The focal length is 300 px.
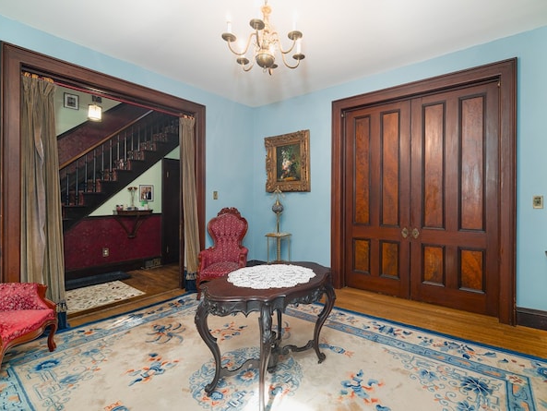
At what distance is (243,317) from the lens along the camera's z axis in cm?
316

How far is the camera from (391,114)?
152 inches

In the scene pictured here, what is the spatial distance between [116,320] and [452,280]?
3739mm

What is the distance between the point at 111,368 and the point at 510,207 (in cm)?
383

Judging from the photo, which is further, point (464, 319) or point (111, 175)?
point (111, 175)

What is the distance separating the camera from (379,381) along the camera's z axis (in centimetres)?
205

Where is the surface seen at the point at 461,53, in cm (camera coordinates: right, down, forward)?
(204, -165, 327)

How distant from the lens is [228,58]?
3390 millimetres

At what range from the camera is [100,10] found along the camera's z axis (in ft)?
8.19

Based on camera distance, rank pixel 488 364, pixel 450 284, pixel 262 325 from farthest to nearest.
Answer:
pixel 450 284 > pixel 488 364 > pixel 262 325

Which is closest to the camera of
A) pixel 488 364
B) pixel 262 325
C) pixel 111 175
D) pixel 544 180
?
pixel 262 325

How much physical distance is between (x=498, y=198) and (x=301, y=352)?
2.57 m

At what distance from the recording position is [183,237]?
4212 millimetres

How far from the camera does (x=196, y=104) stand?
4228 mm

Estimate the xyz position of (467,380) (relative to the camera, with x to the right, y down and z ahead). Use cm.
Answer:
(133, 120, 208)

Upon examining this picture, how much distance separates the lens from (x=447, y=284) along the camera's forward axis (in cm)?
349

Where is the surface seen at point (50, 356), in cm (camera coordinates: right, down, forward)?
(-180, 121, 237)

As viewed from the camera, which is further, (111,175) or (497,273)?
(111,175)

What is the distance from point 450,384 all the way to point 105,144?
6049 millimetres

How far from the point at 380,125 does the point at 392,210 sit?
44.4 inches

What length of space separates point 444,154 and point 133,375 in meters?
3.75

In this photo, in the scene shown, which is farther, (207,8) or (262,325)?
(207,8)

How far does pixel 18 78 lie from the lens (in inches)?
104
